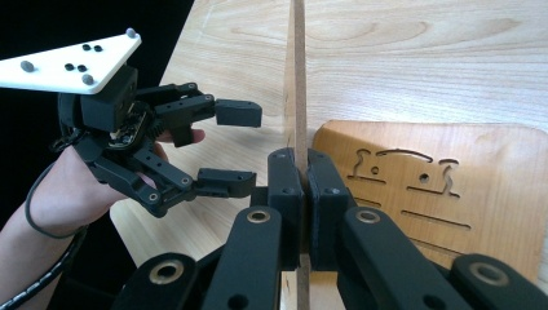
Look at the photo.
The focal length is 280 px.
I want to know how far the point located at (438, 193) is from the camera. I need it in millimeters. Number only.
160
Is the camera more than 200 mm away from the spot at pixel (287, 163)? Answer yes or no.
No.
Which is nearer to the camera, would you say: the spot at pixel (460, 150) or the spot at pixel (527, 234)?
spot at pixel (527, 234)
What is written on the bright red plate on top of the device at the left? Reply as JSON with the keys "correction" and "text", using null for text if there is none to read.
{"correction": "The plate on top of the device is white, not bright red.", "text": null}
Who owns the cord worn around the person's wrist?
Can't tell from the photo.
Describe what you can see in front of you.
Your black gripper fingers are closed around a thin upright board above a light wood-grain table. To the left, a person's arm reaches in with a black two-fingered gripper device that has a white plate on top. To the right, a wooden piece with cut-out slots and holes lies on the table.
